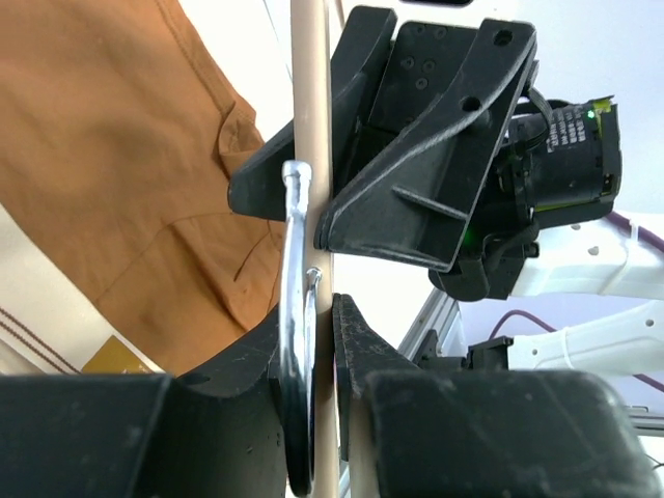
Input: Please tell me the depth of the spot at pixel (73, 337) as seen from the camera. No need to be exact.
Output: I'd estimate 18 cm.
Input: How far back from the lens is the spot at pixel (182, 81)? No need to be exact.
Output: About 25 cm.
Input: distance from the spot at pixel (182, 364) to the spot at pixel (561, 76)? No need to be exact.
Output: Estimated: 72 cm.
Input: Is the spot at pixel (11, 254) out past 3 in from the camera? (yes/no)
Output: Yes
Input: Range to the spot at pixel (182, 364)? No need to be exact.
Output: That's 22 cm.
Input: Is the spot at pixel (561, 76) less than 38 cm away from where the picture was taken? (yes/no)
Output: No
